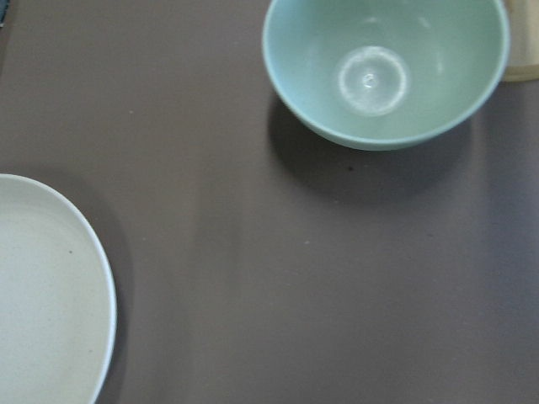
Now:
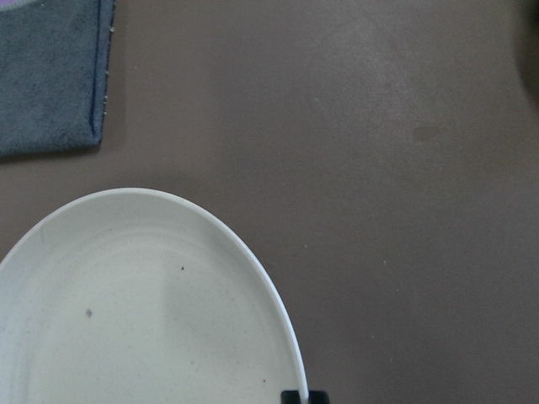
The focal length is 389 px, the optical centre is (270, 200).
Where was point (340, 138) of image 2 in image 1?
[148, 144]
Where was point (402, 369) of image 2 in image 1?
[144, 314]
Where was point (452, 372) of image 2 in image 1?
[175, 321]
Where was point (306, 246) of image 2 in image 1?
[104, 219]
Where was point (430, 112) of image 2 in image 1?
[212, 136]
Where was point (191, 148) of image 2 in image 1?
[44, 132]
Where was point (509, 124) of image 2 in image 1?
[260, 156]
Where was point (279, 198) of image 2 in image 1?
[95, 181]
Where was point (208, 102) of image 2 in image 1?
[64, 98]
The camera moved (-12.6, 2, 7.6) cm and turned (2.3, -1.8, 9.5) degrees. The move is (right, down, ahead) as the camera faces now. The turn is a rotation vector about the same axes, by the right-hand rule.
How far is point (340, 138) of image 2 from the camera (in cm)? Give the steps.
Match in image 1: (148, 144)
Lens distortion: small
Corrected for the turn = (148, 144) rotated by (-2.3, 1.8, -9.5) degrees = (156, 180)
Disparity in x = 156 - 340 = -184 px
Pixels from centre = 156 - 270 = -114 px
Depth = (focal length * move right - pixels from centre * move ahead) / disparity = (389 * (-12.6) - (-114) * 7.6) / (-184) = (-4901.4 - (-866.4)) / (-184) = -4035 / (-184) = 21.9 cm
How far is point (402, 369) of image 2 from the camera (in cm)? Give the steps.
Match in image 1: (144, 314)
Lens distortion: small
Corrected for the turn = (144, 314) rotated by (-2.3, 1.8, -9.5) degrees = (178, 348)
Disparity in x = 178 - 402 = -224 px
Pixels from centre = 178 - 270 = -92 px
Depth = (focal length * move right - pixels from centre * move ahead) / disparity = (389 * (-12.6) - (-92) * 7.6) / (-224) = (-4901.4 - (-699.2)) / (-224) = -4202.2 / (-224) = 18.8 cm
